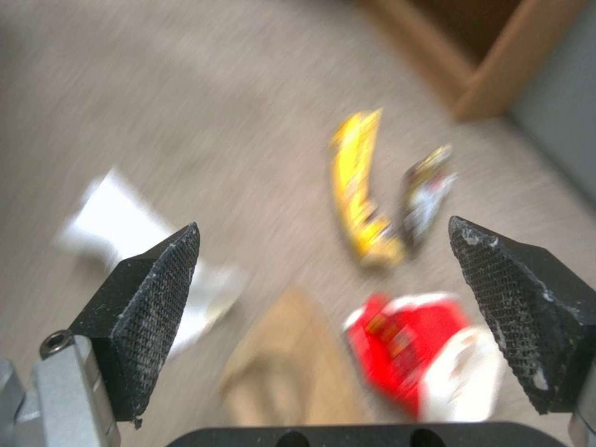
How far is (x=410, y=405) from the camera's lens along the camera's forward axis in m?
0.26

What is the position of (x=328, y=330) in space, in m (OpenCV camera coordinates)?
(0.029, 0.074, 0.276)

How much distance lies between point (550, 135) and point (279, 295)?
0.93m

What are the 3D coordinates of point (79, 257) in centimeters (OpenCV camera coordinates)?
(-17.8, 2.2, 24.5)

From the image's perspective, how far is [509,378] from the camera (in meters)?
0.34

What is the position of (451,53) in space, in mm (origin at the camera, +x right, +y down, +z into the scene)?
(389, -320, 757)

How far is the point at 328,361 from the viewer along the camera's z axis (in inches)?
10.16

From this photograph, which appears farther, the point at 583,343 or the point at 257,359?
the point at 257,359

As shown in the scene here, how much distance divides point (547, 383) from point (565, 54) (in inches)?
39.19

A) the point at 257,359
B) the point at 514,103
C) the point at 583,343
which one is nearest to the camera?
the point at 583,343

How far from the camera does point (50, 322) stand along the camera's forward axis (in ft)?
0.70

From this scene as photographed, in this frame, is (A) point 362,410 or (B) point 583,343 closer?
(B) point 583,343

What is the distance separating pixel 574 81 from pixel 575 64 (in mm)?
29

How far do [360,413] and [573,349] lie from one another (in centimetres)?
20.2

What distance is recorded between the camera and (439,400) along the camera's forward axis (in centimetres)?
26.5

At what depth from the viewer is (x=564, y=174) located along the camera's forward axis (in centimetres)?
81.5

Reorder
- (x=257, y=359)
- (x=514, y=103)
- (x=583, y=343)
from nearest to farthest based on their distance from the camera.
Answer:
(x=583, y=343), (x=257, y=359), (x=514, y=103)

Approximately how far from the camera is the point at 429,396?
26.4cm

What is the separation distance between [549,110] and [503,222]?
0.45m

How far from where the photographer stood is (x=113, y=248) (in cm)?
25.2

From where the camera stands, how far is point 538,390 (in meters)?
0.08

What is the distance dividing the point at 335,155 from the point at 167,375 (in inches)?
12.22
